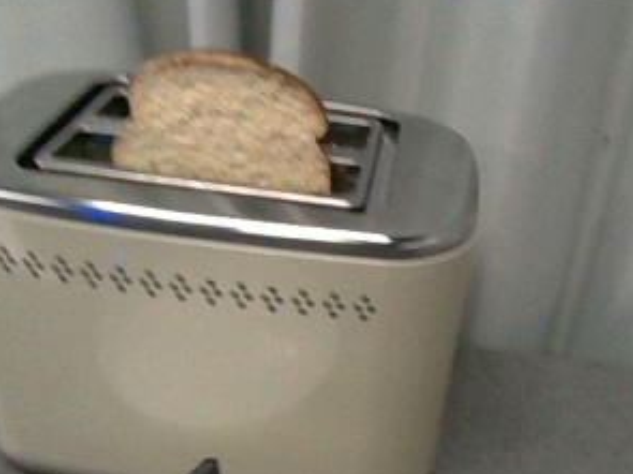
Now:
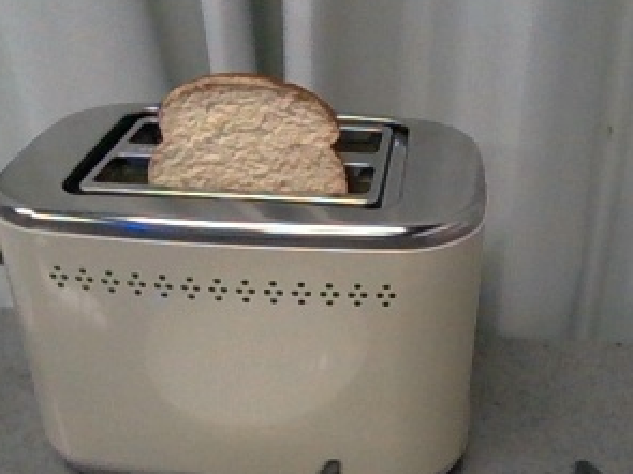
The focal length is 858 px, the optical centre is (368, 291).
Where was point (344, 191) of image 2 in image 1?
[327, 191]
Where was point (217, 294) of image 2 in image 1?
[180, 293]
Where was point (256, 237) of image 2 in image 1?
[227, 234]
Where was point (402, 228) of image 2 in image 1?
[387, 237]
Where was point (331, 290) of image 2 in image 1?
[305, 298]
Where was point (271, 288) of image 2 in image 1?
[239, 291]
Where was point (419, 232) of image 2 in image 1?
[405, 243]
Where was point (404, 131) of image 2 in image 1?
[395, 128]
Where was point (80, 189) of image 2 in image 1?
[35, 165]
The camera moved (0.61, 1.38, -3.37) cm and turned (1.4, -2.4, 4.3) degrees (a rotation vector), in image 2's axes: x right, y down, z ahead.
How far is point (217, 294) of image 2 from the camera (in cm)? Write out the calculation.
Same point in image 1: (180, 293)
Lens distortion: small
Corrected for the turn = (180, 293) rotated by (-1.4, 2.4, -4.3) degrees = (219, 326)
Shift in y = 326 - 294 = 32 px
Pixels from centre = 326 - 291 = 35 px
Depth = (focal length · move down - pixels from centre · move ahead) / shift = (858 · 1.38 - 35 · (-3.37)) / 32 = (1184.04 - (-117.95)) / 32 = 1301.99 / 32 = 40.7 cm
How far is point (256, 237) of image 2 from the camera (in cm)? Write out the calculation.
Same point in image 1: (227, 234)
Lens distortion: small
Corrected for the turn = (227, 234) rotated by (-1.4, 2.4, -4.3) degrees = (261, 265)
Shift in y = 265 - 237 = 28 px
Pixels from centre = 265 - 291 = -26 px
Depth = (focal length · move down - pixels from centre · move ahead) / shift = (858 · 1.38 - (-26) · (-3.37)) / 28 = (1184.04 - 87.62) / 28 = 1096.42 / 28 = 39.2 cm
